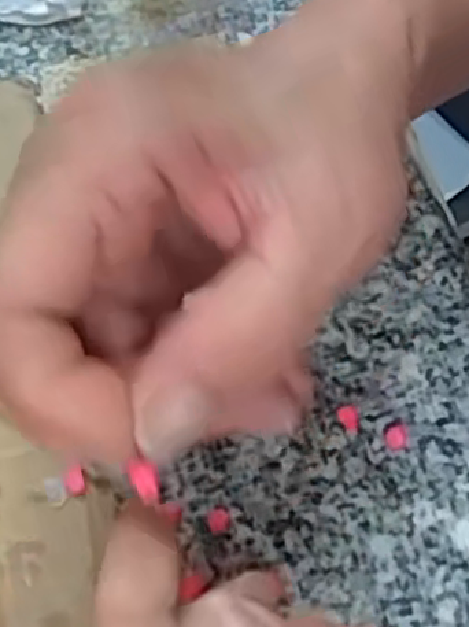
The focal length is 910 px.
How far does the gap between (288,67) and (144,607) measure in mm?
116

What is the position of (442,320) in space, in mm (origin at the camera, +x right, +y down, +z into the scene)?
(70, 2, 304)

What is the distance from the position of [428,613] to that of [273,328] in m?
0.119

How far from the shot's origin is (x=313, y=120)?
18.7 centimetres

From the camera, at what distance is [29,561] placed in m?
0.268

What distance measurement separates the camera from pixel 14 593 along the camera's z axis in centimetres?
26.3

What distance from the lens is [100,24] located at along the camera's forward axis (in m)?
0.392

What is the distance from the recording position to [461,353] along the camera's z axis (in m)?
0.297

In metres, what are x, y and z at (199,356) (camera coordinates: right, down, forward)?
(-0.006, 0.008, 0.178)

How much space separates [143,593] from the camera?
0.619ft

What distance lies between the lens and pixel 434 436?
0.282 m

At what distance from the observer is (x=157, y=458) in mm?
183

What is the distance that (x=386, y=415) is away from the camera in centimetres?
28.7

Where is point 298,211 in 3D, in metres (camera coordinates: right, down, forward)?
(0.013, -0.020, 0.178)
